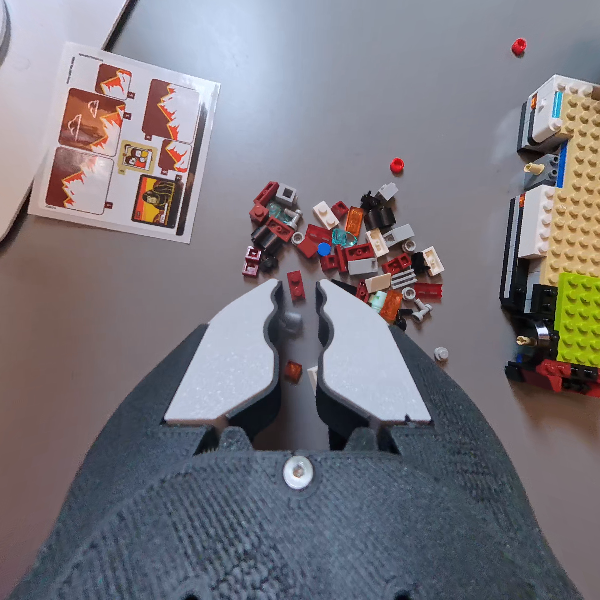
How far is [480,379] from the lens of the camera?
0.154 metres

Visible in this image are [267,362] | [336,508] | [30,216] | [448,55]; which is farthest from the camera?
[448,55]

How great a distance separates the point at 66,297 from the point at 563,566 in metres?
0.329

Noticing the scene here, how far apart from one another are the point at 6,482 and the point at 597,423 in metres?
0.340

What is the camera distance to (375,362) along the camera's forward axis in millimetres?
80

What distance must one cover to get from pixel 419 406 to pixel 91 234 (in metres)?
0.177

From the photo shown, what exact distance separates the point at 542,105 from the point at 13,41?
0.302 m

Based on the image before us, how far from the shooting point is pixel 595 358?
13.4 cm

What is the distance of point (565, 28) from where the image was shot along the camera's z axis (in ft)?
0.559

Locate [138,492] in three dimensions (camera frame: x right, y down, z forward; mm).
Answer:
(-30, 36, 47)

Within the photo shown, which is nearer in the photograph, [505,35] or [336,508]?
[336,508]

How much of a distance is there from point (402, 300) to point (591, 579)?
20.5 cm

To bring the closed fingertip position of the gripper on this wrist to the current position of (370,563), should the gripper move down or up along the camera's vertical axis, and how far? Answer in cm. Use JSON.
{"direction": "down", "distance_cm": 5.0}

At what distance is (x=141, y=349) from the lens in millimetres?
139

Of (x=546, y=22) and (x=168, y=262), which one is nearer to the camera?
(x=168, y=262)

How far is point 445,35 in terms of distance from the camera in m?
0.163

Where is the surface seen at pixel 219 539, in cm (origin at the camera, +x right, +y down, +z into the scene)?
(-1.3, 3.9, 4.1)

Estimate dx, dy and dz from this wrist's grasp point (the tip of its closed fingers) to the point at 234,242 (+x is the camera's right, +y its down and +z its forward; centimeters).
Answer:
(-3.8, -2.5, 0.2)

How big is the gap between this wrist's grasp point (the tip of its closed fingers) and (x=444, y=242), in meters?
0.096

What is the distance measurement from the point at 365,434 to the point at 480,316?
5.45 inches

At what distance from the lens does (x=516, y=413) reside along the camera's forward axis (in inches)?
6.09

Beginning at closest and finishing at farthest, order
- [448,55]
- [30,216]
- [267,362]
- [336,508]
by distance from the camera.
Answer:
1. [336,508]
2. [267,362]
3. [30,216]
4. [448,55]

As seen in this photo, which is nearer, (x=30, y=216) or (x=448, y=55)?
(x=30, y=216)

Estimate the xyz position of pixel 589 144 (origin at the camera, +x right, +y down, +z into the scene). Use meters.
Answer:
(0.167, -0.089, 0.145)

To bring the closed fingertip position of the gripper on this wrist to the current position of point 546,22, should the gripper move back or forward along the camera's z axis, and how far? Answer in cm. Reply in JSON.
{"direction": "forward", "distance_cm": 2.5}

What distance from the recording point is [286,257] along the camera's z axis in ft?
0.488

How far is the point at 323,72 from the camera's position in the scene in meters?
0.155
